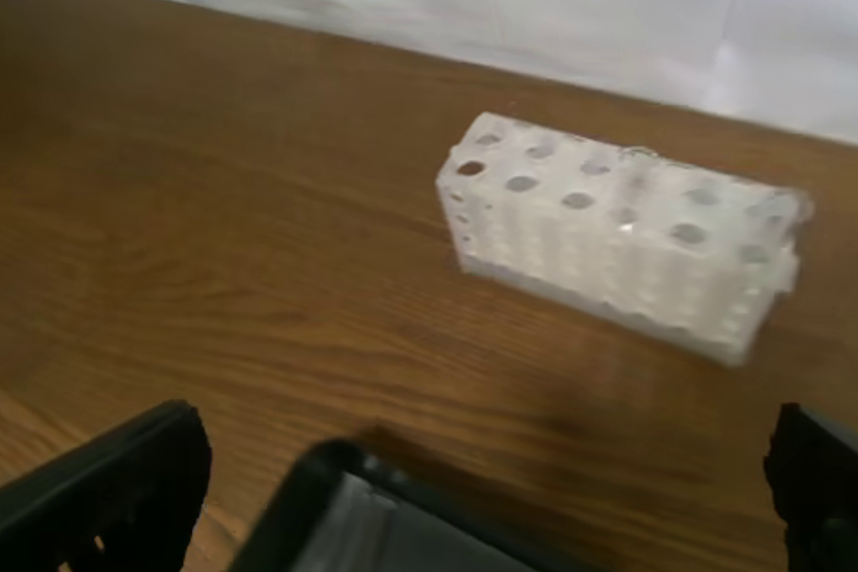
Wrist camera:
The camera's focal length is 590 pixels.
If the white perforated plastic test-tube rack at 620,232 were dragged vertically to the bottom of the photo, would the bottom-right quarter contain it?
A) no B) yes
B
To push the white perforated plastic test-tube rack at 620,232 off the nearer of the photo's left and right edges, which side of it do I poke, right or left?
A) right B) left
B
